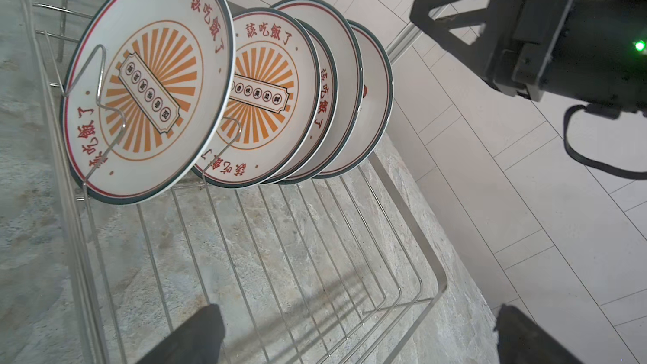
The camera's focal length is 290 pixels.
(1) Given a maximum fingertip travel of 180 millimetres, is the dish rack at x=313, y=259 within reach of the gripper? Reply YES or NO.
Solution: NO
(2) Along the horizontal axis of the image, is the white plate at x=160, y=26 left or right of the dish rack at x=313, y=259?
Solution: left
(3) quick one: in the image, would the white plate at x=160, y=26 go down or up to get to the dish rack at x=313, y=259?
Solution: down
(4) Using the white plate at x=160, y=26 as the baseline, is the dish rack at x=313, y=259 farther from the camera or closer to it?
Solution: farther
